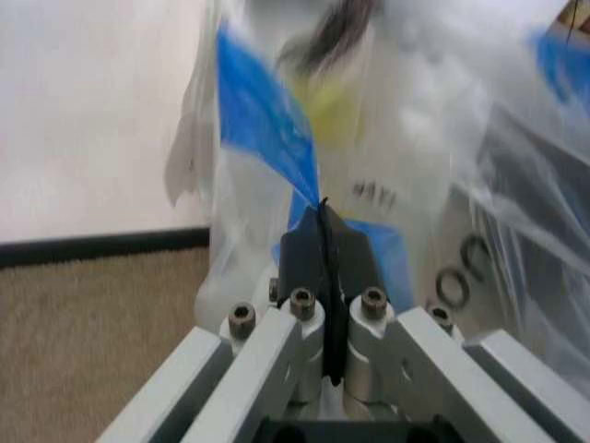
How big is the depth gap between the surface at (110,135) and the surface at (79,32)?
1. 53 millimeters
2. 90 millimeters
2
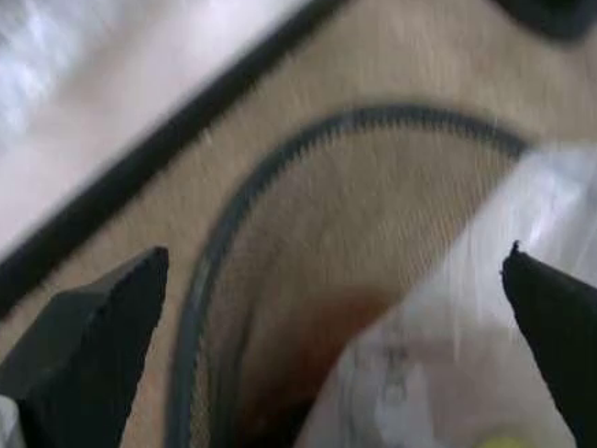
How big is the depth gap between the surface at (481,80) and the surface at (281,4)?
1. 542 millimeters
2. 54 millimeters
3. 116 millimeters
4. 251 millimeters
3
